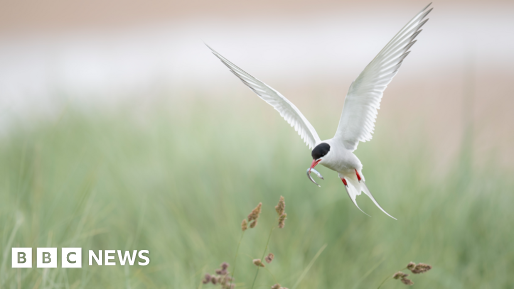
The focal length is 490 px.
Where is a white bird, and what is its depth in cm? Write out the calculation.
Position in the image: (350, 114)
Endpoints: (307, 174), (430, 3)
Size in pixels = sqrt((430 - 307)**2 + (174 - 3)**2) = 211 px
True size ~ 42.0 cm
Depth = focal length * true size / size in pixels = 490 * 42.0 / 211 = 97.5 cm
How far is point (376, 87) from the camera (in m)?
0.936
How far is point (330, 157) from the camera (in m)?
0.908
